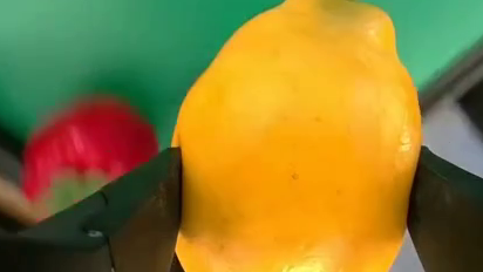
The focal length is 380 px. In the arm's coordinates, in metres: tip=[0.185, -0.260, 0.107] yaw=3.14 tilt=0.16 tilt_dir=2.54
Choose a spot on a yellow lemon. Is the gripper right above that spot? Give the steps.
Yellow lemon: pixel (296, 144)
Spot straight below the gripper: (281, 160)
Error right in the picture ≈ -0.001 m
Error up in the picture ≈ 0.018 m
Picture right, in the arm's axes = (cos(yaw), sin(yaw)) = (cos(3.14), sin(3.14)) = (-1.000, 0.002)
Picture up, in the arm's axes = (-sin(yaw), cos(yaw)) = (-0.002, -1.000)
Move = error right × picture right + error up × picture up = -0.001 × (-1.000, 0.002) + 0.018 × (-0.002, -1.000) = (0.001, -0.018) m
Goal = tip + move = (0.185, -0.260) + (0.001, -0.018) = (0.186, -0.278) m
Length of the move = √(0.001² + (-0.018)²) = 0.018 m
Lined up (within 0.02 m)? 0.018 < 0.02, so yes
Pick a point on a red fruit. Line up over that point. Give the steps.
Red fruit: pixel (88, 156)
Spot straight below the gripper: (281, 160)
Error right in the picture ≈ -0.078 m
Error up in the picture ≈ -0.041 m
Picture right, in the arm's axes = (cos(yaw), sin(yaw)) = (cos(3.14), sin(3.14)) = (-1.000, 0.002)
Picture up, in the arm's axes = (-sin(yaw), cos(yaw)) = (-0.002, -1.000)
Move = error right × picture right + error up × picture up = -0.078 × (-1.000, 0.002) + (-0.041) × (-0.002, -1.000) = (0.078, 0.041) m
Goal = tip + move = (0.185, -0.260) + (0.078, 0.041) = (0.263, -0.219) m
Length of the move = √(0.078² + 0.041²) = 0.088 m
Lined up to begin with (within 0.02 m)? 0.088 ≥ 0.02, so no
